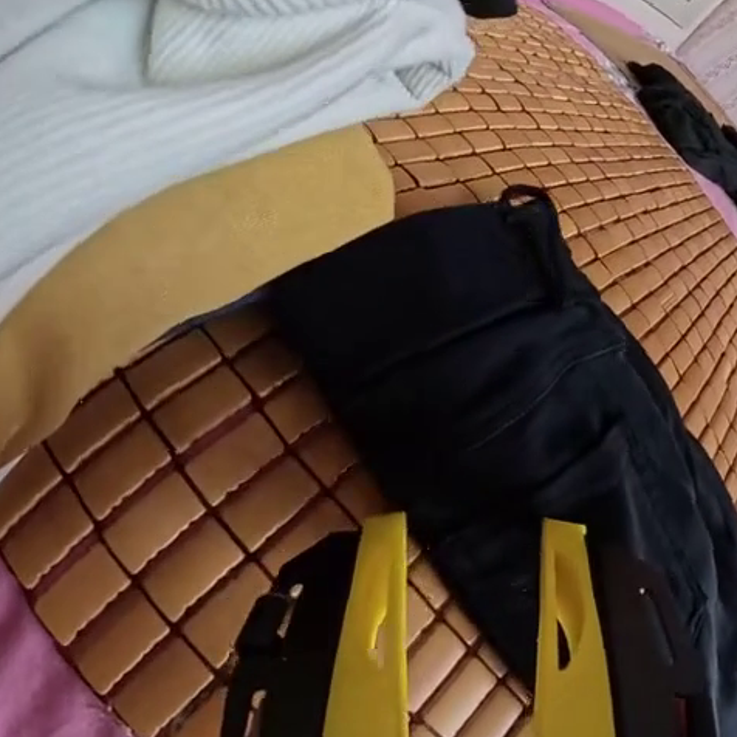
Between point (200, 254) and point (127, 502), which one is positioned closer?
point (200, 254)

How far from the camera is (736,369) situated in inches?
14.85

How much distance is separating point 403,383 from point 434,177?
0.186 meters

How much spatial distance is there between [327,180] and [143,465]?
12.8 centimetres

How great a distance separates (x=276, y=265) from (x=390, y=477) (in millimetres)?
104

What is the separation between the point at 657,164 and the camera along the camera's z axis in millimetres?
511

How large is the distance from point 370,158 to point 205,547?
0.156 m

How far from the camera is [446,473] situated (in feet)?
0.612

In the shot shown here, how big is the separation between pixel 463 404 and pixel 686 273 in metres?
0.396

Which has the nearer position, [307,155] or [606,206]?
[307,155]

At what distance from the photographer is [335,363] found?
20.2 centimetres

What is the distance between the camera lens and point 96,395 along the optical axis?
0.179m

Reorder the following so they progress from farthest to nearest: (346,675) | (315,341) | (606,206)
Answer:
(606,206), (315,341), (346,675)

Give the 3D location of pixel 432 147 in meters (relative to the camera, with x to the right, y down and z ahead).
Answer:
(0.039, -0.171, 0.324)

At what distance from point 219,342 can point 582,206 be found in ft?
1.087

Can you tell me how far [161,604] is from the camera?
149mm

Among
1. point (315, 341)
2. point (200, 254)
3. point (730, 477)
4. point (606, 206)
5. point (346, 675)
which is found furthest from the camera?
point (606, 206)

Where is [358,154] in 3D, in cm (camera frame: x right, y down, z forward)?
(-0.7, -7.4, 14.8)

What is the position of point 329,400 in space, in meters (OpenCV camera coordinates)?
(-0.018, 0.014, 0.207)

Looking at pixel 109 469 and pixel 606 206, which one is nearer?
pixel 109 469

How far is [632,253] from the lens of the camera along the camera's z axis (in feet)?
1.214

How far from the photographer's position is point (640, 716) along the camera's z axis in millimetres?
45

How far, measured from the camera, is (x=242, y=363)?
0.204 m
